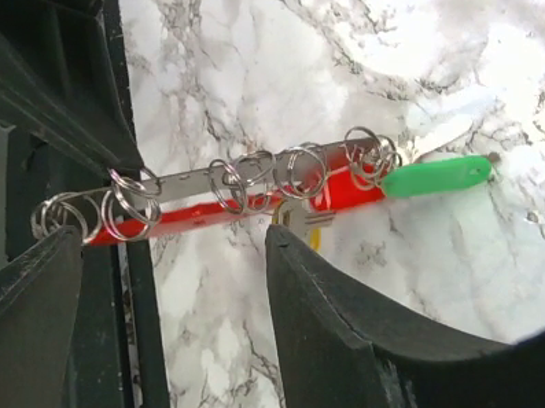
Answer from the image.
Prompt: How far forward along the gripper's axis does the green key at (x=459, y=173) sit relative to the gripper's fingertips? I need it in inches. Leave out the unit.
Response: 2.8

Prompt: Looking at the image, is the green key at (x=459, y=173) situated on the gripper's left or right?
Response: right

